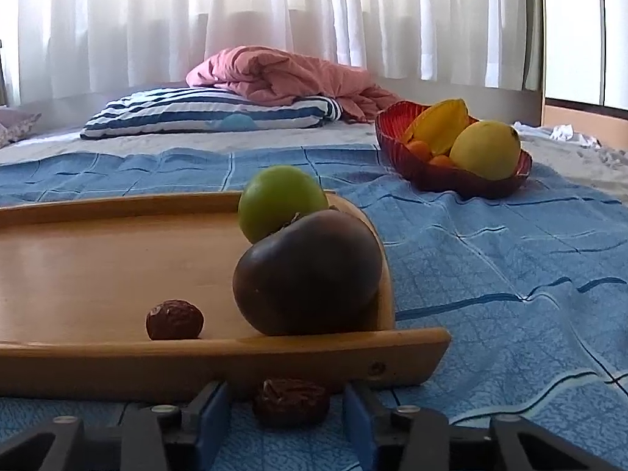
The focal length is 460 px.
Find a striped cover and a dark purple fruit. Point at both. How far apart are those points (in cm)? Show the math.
Striped cover: pixel (163, 108), depth ≈ 115.6 cm
Dark purple fruit: pixel (309, 278), depth ≈ 17.4 cm
Gap in the image plane ≈ 57.6 cm
Depth gap = 115.6 - 17.4 = 98.2 cm
Total distance = √(gap in the image plane² + depth gap²) = √(57.6² + 98.2²) = 113.8 cm
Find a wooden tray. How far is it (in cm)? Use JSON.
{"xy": [52, 289], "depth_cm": 25.4}
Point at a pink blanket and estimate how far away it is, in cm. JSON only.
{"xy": [265, 75], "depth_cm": 114.3}
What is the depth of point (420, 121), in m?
0.561
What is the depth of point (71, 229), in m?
0.360
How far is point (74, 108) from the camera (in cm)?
161.1
